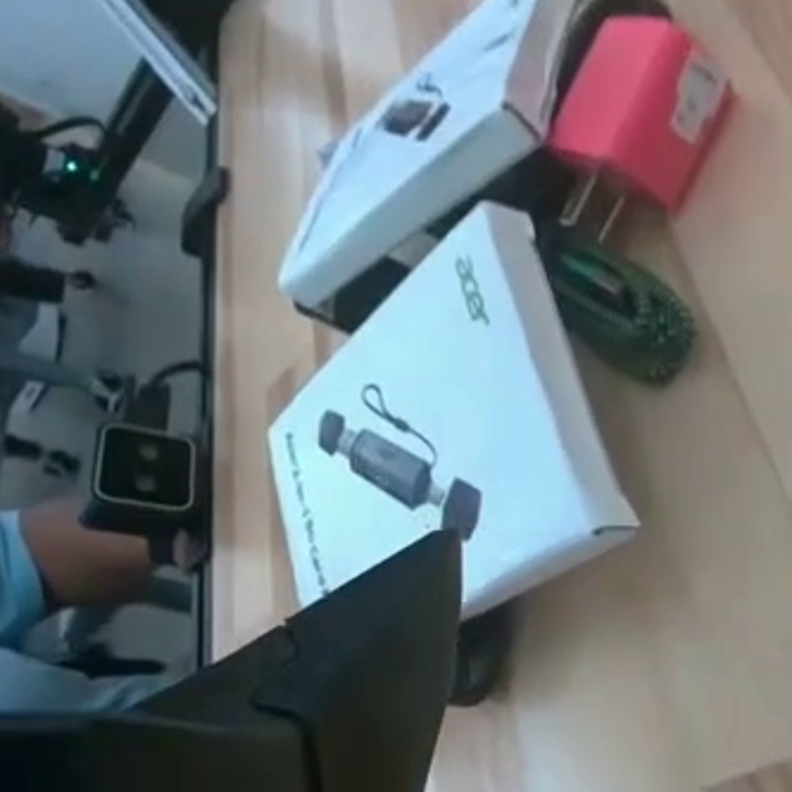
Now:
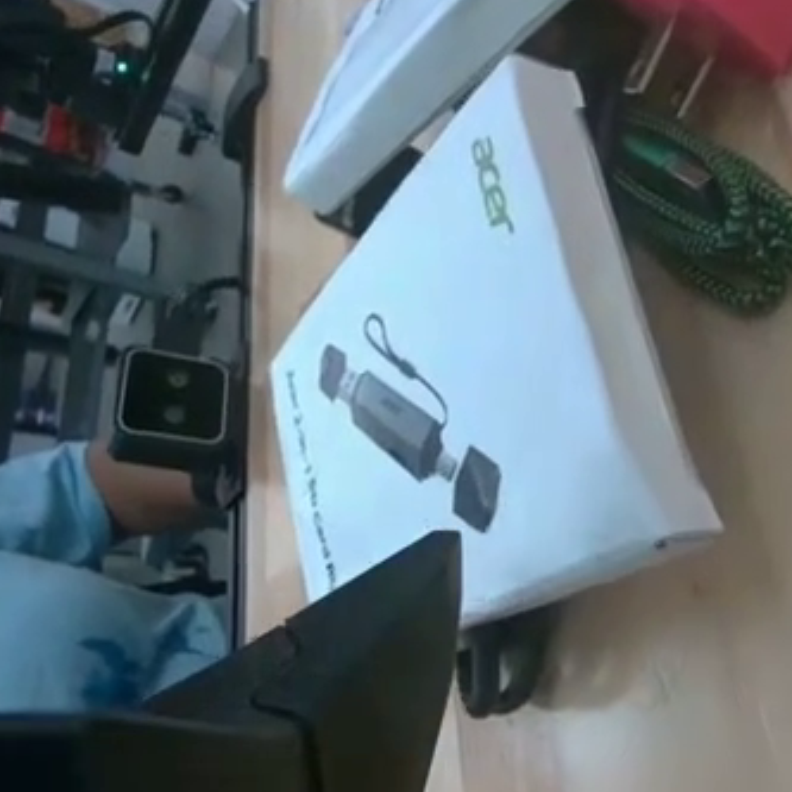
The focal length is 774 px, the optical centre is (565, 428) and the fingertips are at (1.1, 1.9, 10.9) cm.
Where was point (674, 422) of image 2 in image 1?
[604, 453]
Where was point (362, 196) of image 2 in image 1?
[344, 294]
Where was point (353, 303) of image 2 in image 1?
[352, 376]
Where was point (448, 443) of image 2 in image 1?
[437, 478]
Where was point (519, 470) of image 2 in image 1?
[494, 492]
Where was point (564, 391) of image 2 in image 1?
[528, 433]
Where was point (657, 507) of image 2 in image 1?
[594, 509]
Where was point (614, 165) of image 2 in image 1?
[555, 276]
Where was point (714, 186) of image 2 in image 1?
[627, 292]
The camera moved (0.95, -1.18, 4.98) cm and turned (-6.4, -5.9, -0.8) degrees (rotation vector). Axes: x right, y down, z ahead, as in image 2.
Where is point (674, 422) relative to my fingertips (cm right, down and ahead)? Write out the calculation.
In image 1: (604, 453)
Lens distortion: small
Without the rotation = (604, 453) rotated by (6.4, 5.9, 0.8) degrees = (685, 367)
Parallax in y = 367 - 422 = -55 px
Pixels from centre = 367 - 428 = -61 px
Depth = (focal length * move down - pixels from centre * move ahead) / parallax = (774 * (-1.18) - (-61) * 4.98) / (-55) = (-913.32 - (-303.78)) / (-55) = -609.54 / (-55) = 11.1 cm
Right of the camera = (x - centre x) * depth / focal length = (674 - 565) * 11.1 / 774 = 1.6 cm
Down from the camera = (y - centre y) * depth / focal length = (422 - 428) * 11.1 / 774 = -0.1 cm
From the fingertips = (right, down, depth) - fingertips = (1.6, -0.1, 11.1) - (1.1, 1.9, 10.9) = (0.5, -2.0, 0.2) cm
Would the fingertips close on that exact spot? maybe
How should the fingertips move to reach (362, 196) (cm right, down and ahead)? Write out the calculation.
In image 1: (344, 294)
Lens distortion: small
Without the rotation = (344, 294) rotated by (6.4, 5.9, 0.8) degrees = (426, 205)
Parallax in x = 426 - 362 = 64 px
Pixels from centre = 426 - 565 = -139 px
Depth = (focal length * move right - pixels from centre * move ahead) / parallax = (774 * 0.95 - (-139) * 4.98) / 64 = (735.3 - (-692.22)) / 64 = 1427.52 / 64 = 22.3 cm
Right of the camera = (x - centre x) * depth / focal length = (362 - 565) * 22.3 / 774 = -5.8 cm
Down from the camera = (y - centre y) * depth / focal length = (196 - 428) * 22.3 / 774 = -6.7 cm
From the fingertips = (right, down, depth) - fingertips = (-5.8, -6.7, 22.3) - (1.1, 1.9, 10.9) = (-6.9, -8.6, 11.4) cm
Would the fingertips close on that exact spot? no
